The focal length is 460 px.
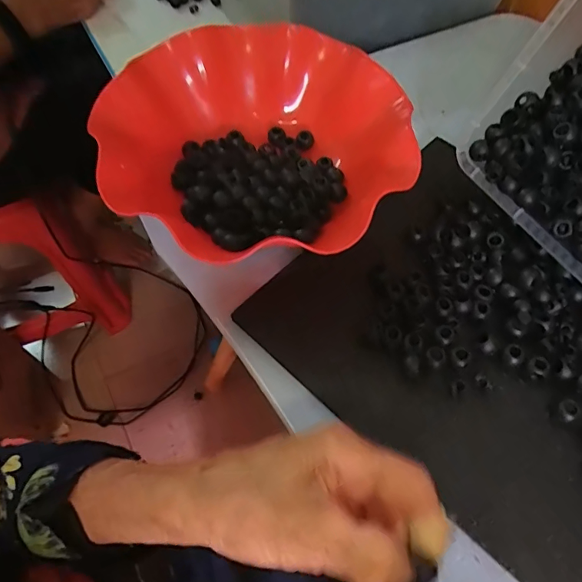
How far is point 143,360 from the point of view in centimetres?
104.8

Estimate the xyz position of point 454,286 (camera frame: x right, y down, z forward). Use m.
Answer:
(0.114, -0.003, 0.319)

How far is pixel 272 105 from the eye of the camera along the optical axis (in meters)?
0.412

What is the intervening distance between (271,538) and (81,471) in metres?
0.116

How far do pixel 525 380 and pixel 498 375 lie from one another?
0.017 meters

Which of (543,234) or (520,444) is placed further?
(543,234)

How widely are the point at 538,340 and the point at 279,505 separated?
216mm

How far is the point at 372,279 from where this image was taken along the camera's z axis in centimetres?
32.3

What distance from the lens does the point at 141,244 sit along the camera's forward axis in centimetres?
101.6

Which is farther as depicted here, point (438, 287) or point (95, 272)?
point (95, 272)

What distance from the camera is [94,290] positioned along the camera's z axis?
907mm

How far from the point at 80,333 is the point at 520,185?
92.7cm

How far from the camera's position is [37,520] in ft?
0.755

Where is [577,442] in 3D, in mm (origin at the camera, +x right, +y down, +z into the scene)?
(175, 93, 281)

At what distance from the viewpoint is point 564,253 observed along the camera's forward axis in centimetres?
30.3

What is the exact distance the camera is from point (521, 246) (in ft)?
1.107

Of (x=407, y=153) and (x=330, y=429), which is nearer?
(x=330, y=429)

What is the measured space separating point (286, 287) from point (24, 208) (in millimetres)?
546

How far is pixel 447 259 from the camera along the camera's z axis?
0.333m

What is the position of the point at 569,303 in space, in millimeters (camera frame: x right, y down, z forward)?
(193, 9, 320)

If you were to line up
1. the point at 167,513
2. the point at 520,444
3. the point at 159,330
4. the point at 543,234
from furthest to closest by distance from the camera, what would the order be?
the point at 159,330, the point at 543,234, the point at 520,444, the point at 167,513

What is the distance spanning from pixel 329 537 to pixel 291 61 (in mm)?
365

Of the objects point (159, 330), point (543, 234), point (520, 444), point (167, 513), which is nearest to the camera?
point (167, 513)
